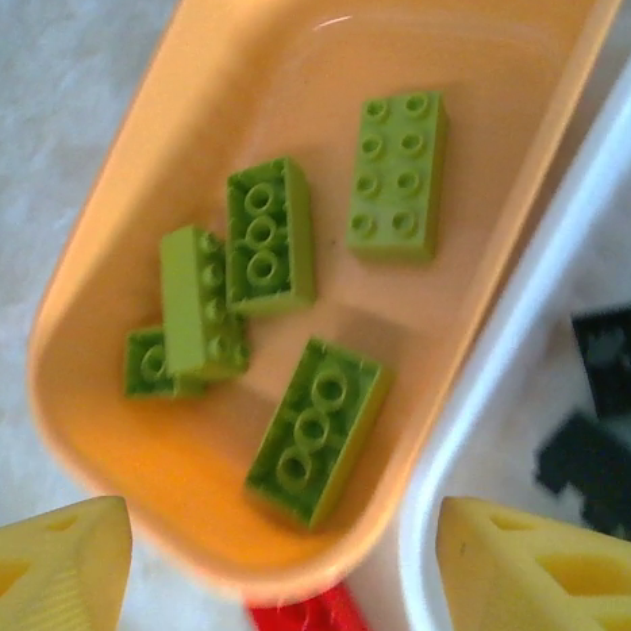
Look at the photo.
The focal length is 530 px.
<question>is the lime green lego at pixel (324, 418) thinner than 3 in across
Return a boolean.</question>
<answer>true</answer>
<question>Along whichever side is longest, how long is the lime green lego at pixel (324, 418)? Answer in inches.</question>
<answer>2.5 in</answer>
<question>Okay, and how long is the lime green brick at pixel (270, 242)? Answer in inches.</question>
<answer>2.6 in</answer>
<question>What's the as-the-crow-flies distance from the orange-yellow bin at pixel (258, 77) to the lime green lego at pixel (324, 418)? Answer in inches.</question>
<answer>6.6 in</answer>
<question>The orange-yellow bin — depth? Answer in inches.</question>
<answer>10.1 in</answer>
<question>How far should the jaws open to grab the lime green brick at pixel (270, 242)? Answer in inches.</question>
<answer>1.4 in</answer>
